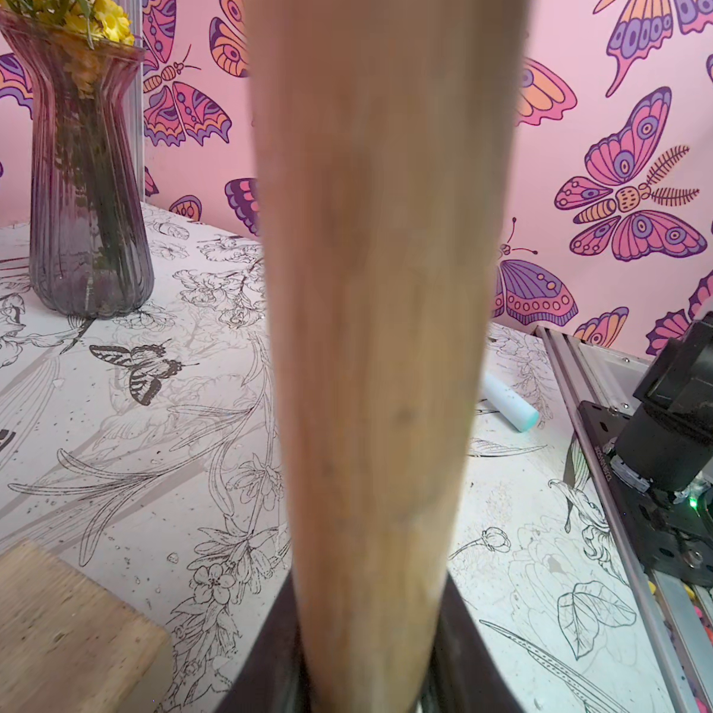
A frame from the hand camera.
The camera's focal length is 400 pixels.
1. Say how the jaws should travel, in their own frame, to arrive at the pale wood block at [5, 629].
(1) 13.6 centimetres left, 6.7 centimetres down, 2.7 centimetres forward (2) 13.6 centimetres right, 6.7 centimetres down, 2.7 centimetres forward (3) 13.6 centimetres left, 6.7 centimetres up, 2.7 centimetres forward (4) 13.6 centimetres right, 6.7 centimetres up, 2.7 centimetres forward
1
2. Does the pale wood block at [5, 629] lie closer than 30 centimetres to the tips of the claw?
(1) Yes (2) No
1
